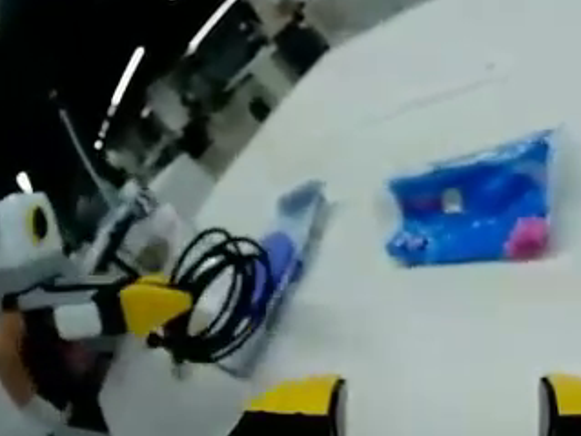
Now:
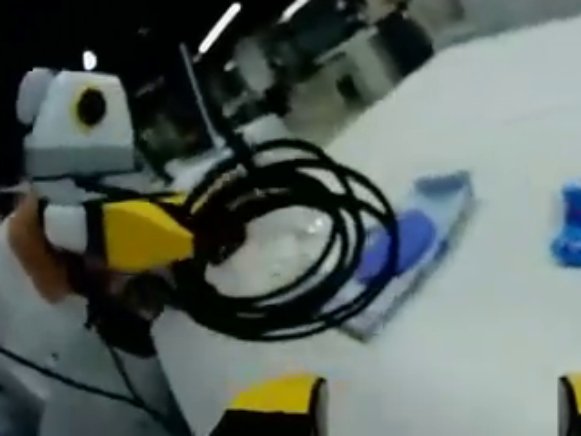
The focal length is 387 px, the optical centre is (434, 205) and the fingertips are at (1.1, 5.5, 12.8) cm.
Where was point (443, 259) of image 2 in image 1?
[299, 281]
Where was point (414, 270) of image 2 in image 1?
[274, 297]
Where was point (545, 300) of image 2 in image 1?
[399, 304]
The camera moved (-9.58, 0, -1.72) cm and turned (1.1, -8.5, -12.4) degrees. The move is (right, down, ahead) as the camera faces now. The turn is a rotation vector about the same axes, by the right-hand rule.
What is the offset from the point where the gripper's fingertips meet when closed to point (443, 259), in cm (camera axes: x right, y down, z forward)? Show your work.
Match in image 1: (299, 281)
Lens distortion: too large to triangulate
Estimated depth ≈ 38.2 cm
Right of the camera = (x − centre x) × depth / focal length = (443 − 434) × 38.2 / 387 = 0.9 cm
Down from the camera = (y − centre y) × depth / focal length = (259 − 205) × 38.2 / 387 = 5.3 cm
Offset = (right, down, depth) − fingertips = (0.9, 5.3, 38.2) − (1.1, 5.5, 12.8) = (-0.2, -0.2, 25.4) cm
Would the fingertips close on that exact spot? no
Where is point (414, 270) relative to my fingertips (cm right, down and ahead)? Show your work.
Match in image 1: (274, 297)
Lens distortion: too large to triangulate
Estimated depth ≈ 37.4 cm
Right of the camera = (x − centre x) × depth / focal length = (414 − 434) × 37.4 / 387 = -1.9 cm
Down from the camera = (y − centre y) × depth / focal length = (270 − 205) × 37.4 / 387 = 6.3 cm
Offset = (right, down, depth) − fingertips = (-1.9, 6.3, 37.4) − (1.1, 5.5, 12.8) = (-3.0, 0.8, 24.6) cm
Would the fingertips close on that exact spot? no
